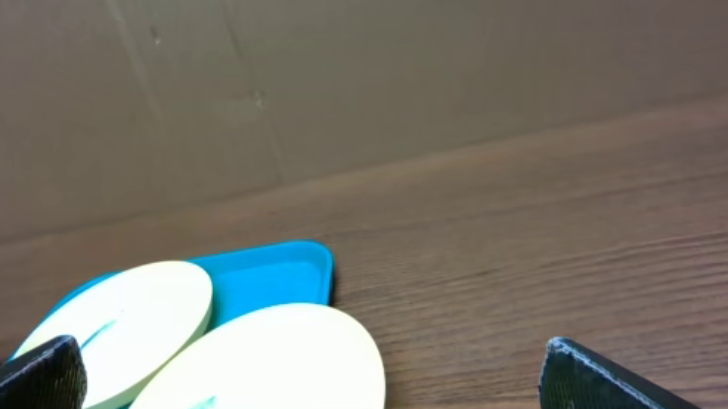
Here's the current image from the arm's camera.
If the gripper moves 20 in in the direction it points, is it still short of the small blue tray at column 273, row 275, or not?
No.
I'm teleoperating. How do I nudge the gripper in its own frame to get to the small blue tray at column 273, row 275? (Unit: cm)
Left: 3.6 cm, down: 19.4 cm, forward: 30.8 cm.
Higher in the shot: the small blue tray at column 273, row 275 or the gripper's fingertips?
The small blue tray at column 273, row 275.
